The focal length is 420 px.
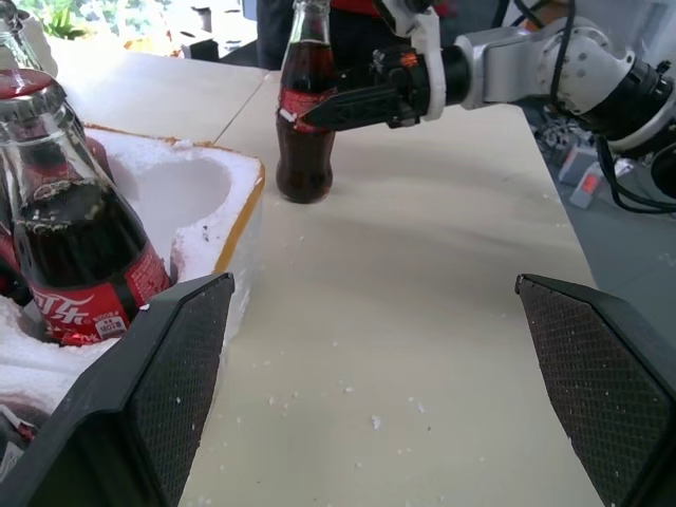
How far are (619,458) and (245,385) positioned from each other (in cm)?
21.9

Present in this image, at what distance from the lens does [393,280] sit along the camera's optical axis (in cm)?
33.3

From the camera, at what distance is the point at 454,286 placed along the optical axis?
33.3 cm

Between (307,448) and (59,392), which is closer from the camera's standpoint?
(59,392)

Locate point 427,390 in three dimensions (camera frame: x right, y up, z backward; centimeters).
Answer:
(5.6, -8.5, -26.4)

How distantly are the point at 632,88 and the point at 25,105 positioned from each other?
39.2 centimetres

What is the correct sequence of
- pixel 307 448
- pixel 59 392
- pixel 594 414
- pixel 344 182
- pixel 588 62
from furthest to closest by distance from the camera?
pixel 344 182 → pixel 588 62 → pixel 307 448 → pixel 59 392 → pixel 594 414

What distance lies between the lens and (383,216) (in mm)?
395

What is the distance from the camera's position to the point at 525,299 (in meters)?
0.098

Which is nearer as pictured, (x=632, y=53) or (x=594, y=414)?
(x=594, y=414)

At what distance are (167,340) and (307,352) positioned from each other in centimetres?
21.4

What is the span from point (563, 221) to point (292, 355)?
0.313m

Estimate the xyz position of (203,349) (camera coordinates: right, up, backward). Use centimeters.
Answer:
(-2.7, -1.8, -8.3)

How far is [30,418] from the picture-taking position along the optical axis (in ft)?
0.462

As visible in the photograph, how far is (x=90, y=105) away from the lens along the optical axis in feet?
1.679

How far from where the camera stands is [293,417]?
242 mm

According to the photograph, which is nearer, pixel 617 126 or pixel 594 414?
pixel 594 414

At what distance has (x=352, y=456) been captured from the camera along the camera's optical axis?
9.02 inches

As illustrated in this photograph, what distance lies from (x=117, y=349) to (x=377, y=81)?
12.55 inches

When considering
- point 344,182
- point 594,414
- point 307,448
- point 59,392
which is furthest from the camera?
point 344,182

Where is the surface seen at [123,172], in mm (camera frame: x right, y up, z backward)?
(-132, 51, -255)

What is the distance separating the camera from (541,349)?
93 millimetres

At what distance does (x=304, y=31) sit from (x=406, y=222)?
182 millimetres
